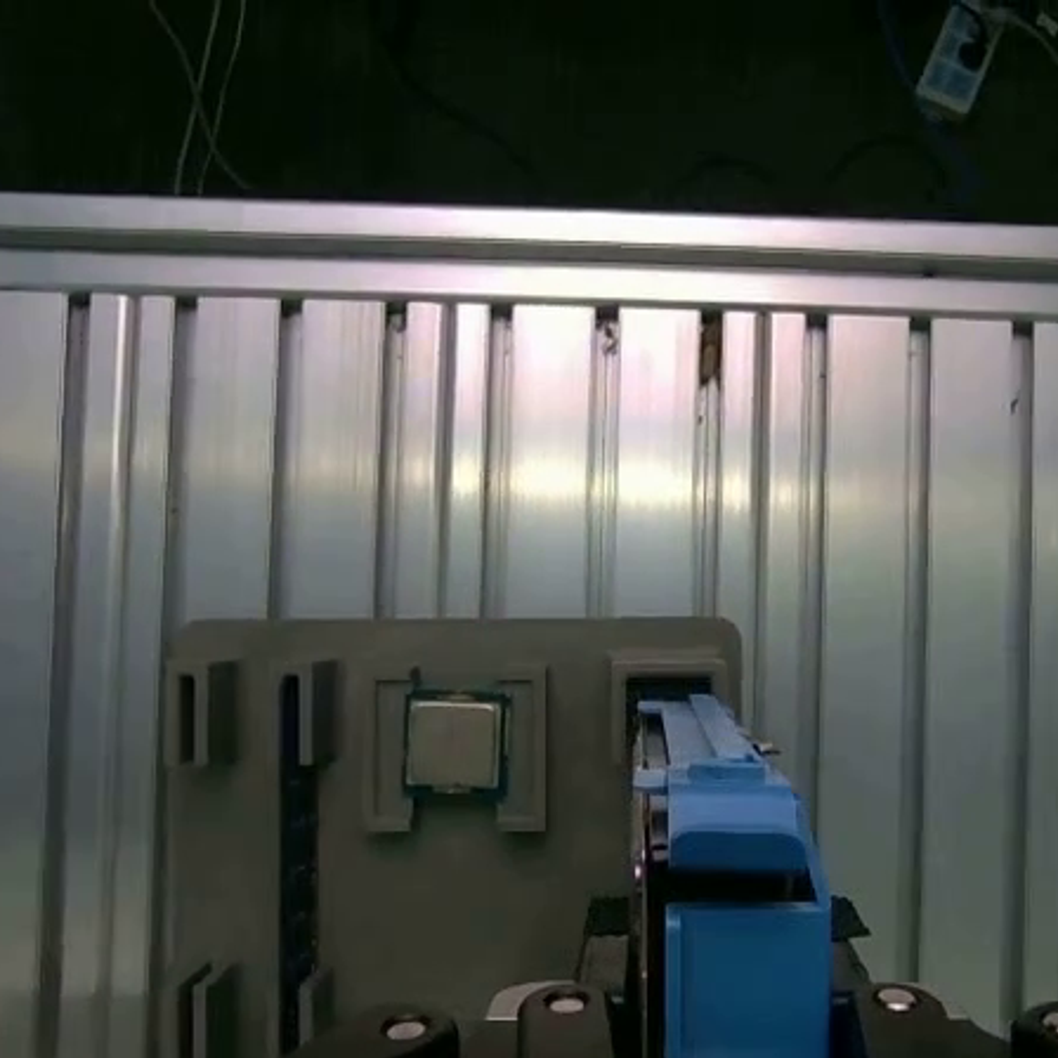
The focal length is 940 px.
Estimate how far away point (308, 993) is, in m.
0.32
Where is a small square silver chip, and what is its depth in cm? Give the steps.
Position in the image: (452, 745)
Endpoints: (406, 743), (500, 746)
Size in pixels = √((500 - 406)² + (746 - 743)²) = 94 px
Actual size ≈ 3.3 cm
Depth = focal length · actual size / size in pixels = 940 · 3.3 / 94 = 33.0 cm
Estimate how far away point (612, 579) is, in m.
0.35
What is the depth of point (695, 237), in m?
0.36
